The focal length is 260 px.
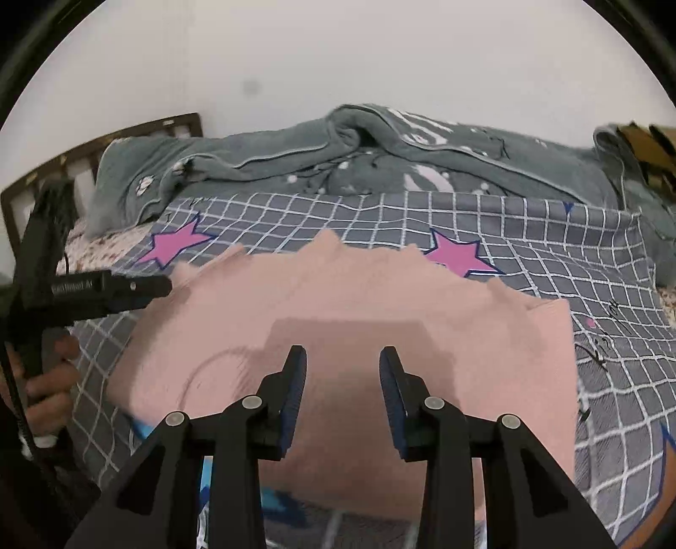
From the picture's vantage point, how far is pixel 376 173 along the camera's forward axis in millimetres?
438

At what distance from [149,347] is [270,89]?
1003mm

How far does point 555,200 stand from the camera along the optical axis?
0.320 m

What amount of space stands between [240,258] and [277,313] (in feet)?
0.347

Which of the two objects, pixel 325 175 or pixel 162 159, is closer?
pixel 325 175

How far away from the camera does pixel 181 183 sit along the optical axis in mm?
524

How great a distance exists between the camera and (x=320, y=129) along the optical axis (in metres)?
0.504

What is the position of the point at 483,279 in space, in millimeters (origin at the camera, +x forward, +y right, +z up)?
(282, 170, 11)

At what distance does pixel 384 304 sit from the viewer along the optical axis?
8.83 inches

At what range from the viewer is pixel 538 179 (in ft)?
1.113

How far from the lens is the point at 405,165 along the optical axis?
1.407 feet

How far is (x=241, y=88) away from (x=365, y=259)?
102.7cm

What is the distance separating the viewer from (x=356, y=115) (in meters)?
0.424

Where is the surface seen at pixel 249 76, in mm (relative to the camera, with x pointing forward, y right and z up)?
(733, -372, 846)

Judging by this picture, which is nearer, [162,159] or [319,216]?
[319,216]

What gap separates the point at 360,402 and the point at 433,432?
0.084 metres

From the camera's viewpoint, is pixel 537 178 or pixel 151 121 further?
pixel 151 121

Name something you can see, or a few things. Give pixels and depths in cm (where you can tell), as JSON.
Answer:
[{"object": "sweater", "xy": [359, 304], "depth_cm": 22.4}, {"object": "wooden headboard", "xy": [85, 156]}]
